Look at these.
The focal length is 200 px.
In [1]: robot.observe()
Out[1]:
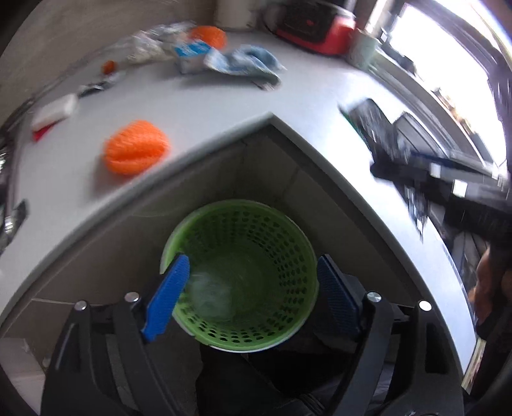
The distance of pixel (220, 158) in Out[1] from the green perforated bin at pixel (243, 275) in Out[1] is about 35 cm.
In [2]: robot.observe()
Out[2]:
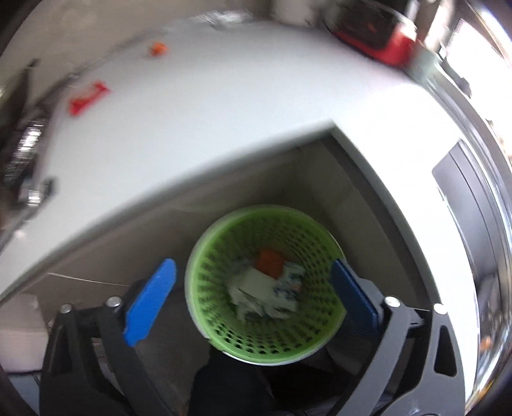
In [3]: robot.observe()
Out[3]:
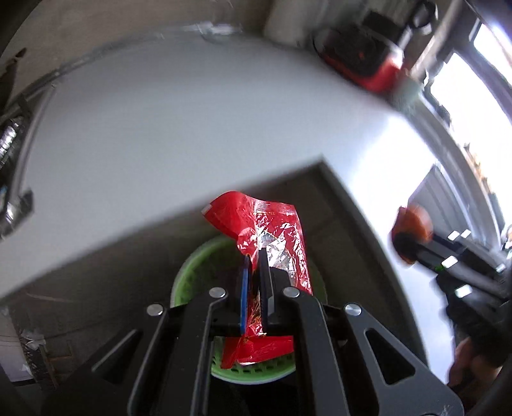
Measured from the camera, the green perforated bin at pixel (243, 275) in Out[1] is 51 cm away.
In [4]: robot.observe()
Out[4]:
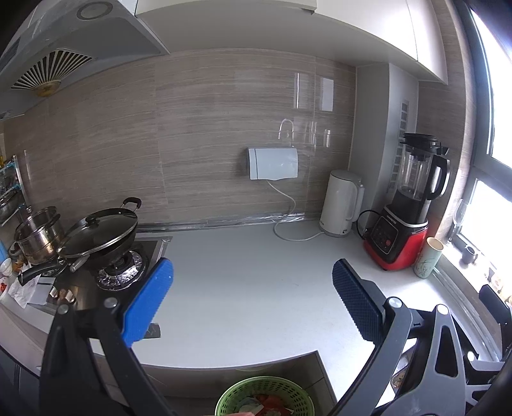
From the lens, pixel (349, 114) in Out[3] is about 33 cm away.
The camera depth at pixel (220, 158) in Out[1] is 26 cm.
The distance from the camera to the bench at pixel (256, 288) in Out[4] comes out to 54 cm.
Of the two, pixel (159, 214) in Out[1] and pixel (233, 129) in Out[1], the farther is pixel (159, 214) in Out[1].
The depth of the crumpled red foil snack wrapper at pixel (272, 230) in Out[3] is 13 cm.
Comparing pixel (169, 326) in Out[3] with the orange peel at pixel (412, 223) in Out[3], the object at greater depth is the orange peel at pixel (412, 223) in Out[3].
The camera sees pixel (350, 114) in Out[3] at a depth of 33 cm.
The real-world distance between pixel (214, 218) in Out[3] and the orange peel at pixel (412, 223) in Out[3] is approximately 14 cm.
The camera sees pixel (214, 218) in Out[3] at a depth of 12 cm.
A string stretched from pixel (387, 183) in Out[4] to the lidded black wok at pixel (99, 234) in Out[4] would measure 102 cm.
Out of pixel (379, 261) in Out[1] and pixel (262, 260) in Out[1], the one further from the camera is pixel (262, 260) in Out[1].
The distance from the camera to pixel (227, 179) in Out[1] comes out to 33 cm.
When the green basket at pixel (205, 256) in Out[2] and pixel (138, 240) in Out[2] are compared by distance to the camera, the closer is pixel (138, 240) in Out[2].
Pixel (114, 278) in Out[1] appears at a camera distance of 28 cm.
